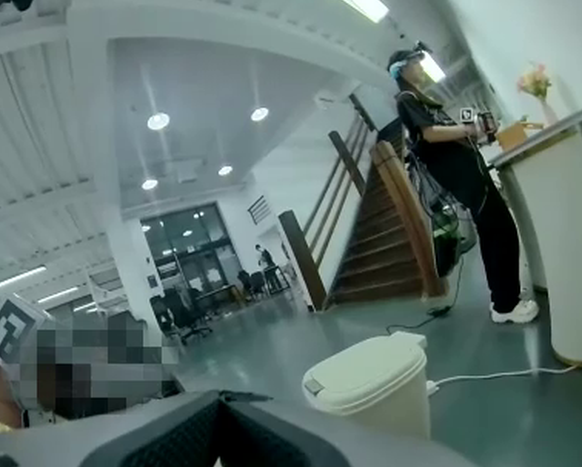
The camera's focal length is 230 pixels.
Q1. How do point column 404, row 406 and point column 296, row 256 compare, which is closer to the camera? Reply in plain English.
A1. Point column 404, row 406 is in front.

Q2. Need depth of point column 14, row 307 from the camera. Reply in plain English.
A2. Somewhere near 0.11 m.

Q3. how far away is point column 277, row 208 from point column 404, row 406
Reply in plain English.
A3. Just about 2.83 m.

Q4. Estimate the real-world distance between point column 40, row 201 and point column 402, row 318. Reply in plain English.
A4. Just about 3.95 m.

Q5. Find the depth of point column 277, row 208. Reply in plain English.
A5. It's about 3.15 m away.

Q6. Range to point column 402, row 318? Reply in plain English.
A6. The depth is 1.75 m.

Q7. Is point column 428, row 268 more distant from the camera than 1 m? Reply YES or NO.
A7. YES

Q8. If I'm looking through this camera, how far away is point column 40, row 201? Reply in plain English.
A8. Approximately 1.76 m.

